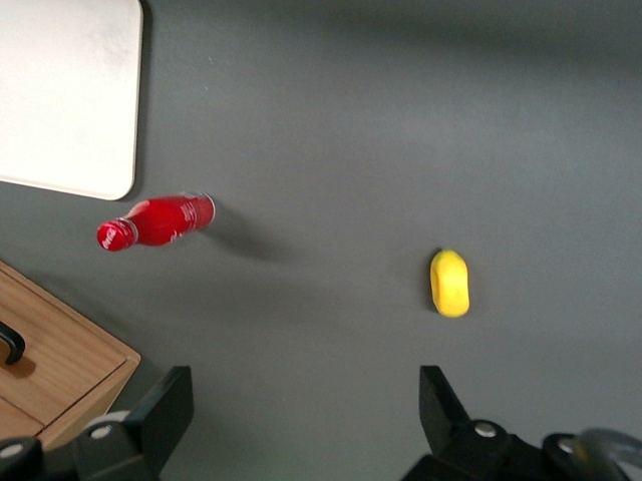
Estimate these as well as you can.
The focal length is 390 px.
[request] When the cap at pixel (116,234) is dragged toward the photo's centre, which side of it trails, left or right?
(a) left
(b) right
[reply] a
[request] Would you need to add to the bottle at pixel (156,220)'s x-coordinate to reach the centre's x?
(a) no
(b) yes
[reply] b
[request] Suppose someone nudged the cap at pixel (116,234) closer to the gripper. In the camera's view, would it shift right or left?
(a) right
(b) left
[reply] a
